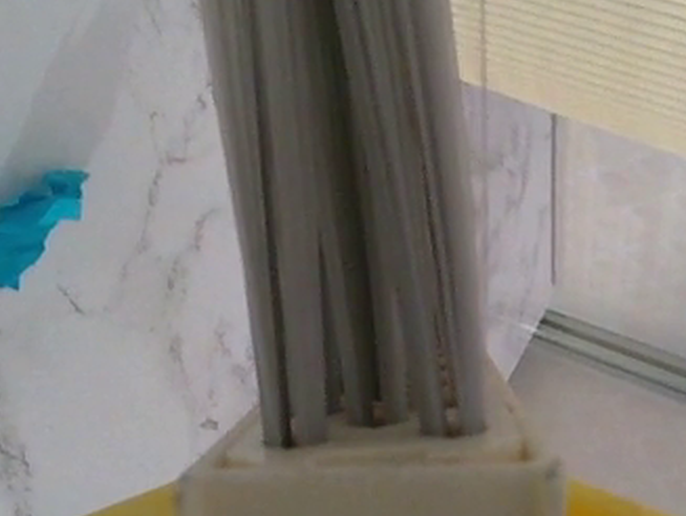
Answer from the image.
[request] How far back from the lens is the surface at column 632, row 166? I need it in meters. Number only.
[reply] 0.681
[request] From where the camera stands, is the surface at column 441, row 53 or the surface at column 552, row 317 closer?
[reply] surface at column 441, row 53
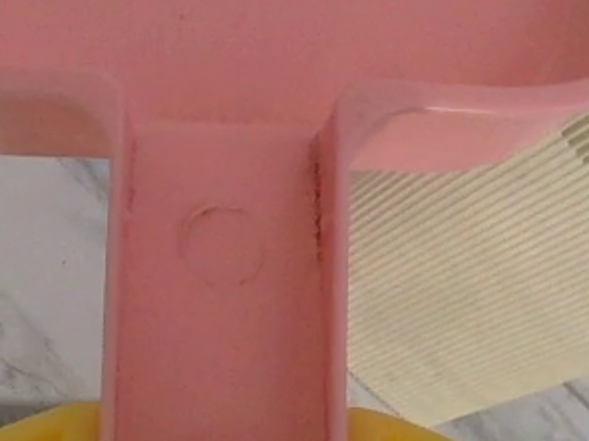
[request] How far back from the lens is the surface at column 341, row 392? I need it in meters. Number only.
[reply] 0.084
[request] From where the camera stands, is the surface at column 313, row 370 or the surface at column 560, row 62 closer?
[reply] surface at column 313, row 370
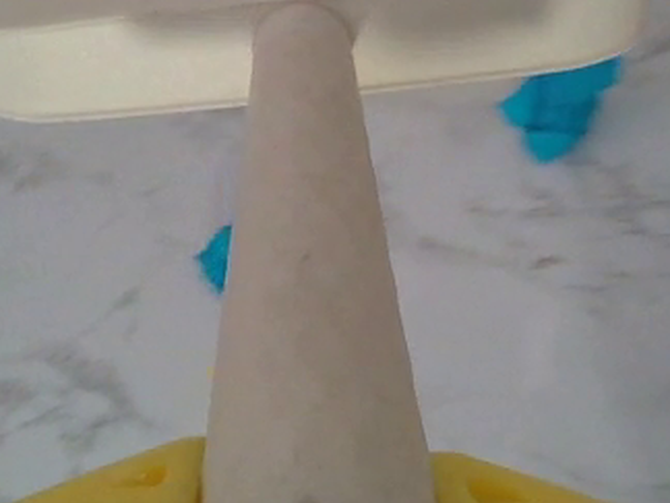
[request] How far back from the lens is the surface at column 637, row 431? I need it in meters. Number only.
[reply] 0.329
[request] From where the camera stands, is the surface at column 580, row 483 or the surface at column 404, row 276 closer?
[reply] surface at column 580, row 483
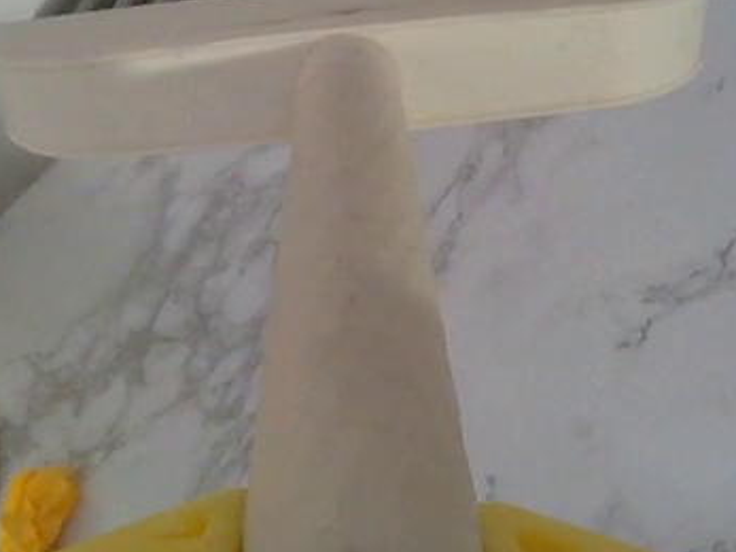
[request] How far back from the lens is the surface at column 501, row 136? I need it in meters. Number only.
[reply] 0.356
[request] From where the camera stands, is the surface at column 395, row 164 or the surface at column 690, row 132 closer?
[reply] surface at column 395, row 164
